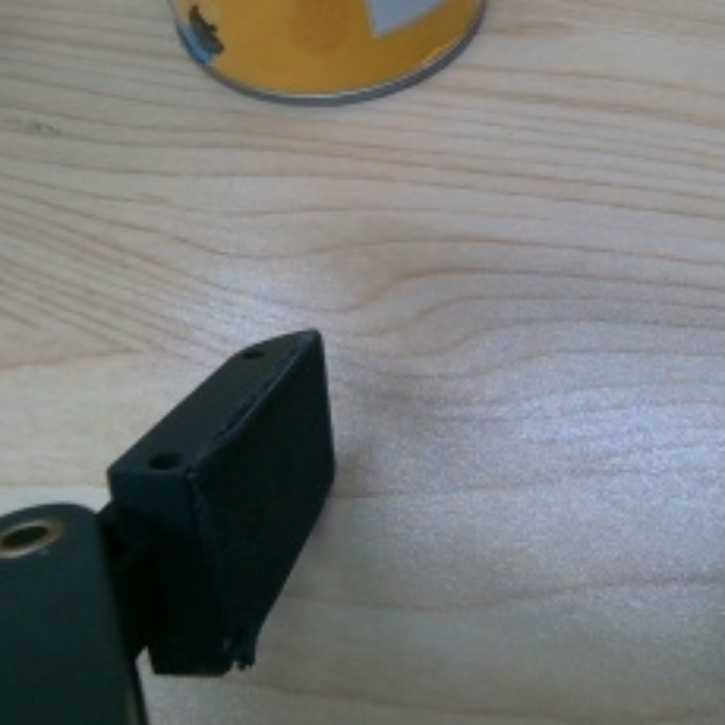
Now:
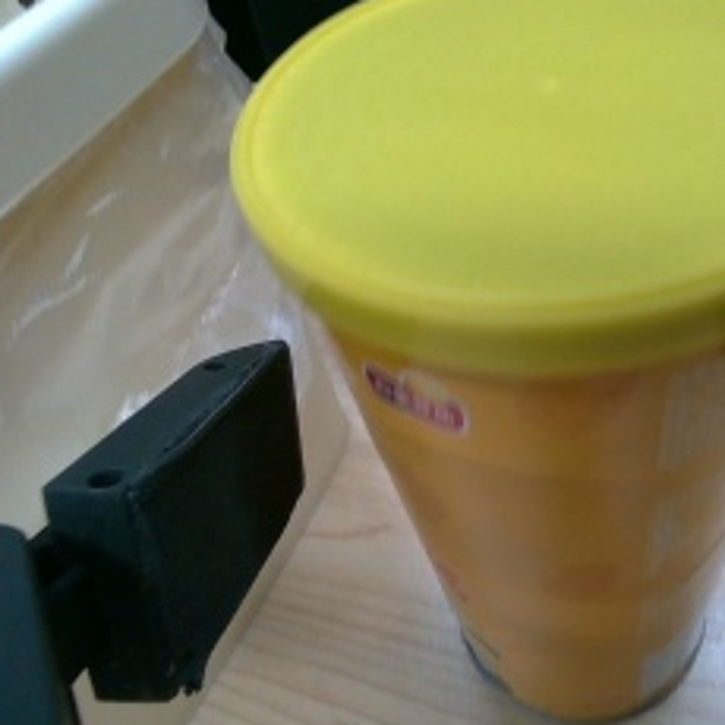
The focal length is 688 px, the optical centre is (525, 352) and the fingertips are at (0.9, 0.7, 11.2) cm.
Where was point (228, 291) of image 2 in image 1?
out of view
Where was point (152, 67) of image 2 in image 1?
out of view
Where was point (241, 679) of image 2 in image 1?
out of view
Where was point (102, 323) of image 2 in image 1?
out of view
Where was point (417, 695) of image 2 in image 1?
[118, 92]
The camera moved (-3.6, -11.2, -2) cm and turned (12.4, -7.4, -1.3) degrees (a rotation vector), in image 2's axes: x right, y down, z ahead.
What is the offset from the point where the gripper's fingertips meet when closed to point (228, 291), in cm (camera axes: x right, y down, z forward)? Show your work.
Same point in image 1: out of view, so can't triangulate
Depth by eye ≈ 14.1 cm
Right of the camera = (x − centre x) × depth / focal length = (228 − 525) × 14.1 / 688 = -6.1 cm
Down from the camera = (y − centre y) × depth / focal length = (291 − 352) × 14.1 / 688 = -1.3 cm
From the fingertips = (right, down, depth) − fingertips = (-6.1, -1.3, 14.1) − (0.9, 0.7, 11.2) = (-7.0, -2.0, 2.9) cm
If I closed now, would that point be between the fingertips? no
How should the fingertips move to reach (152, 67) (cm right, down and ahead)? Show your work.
Same point in image 1: out of view, so can't triangulate
Depth by eye ≈ 11.8 cm
Right of the camera = (x − centre x) × depth / focal length = (152 − 525) × 11.8 / 688 = -6.4 cm
Down from the camera = (y − centre y) × depth / focal length = (67 − 352) × 11.8 / 688 = -4.9 cm
From the fingertips = (right, down, depth) − fingertips = (-6.4, -4.9, 11.8) − (0.9, 0.7, 11.2) = (-7.3, -5.6, 0.6) cm
If I closed now, would that point be between the fingertips? no
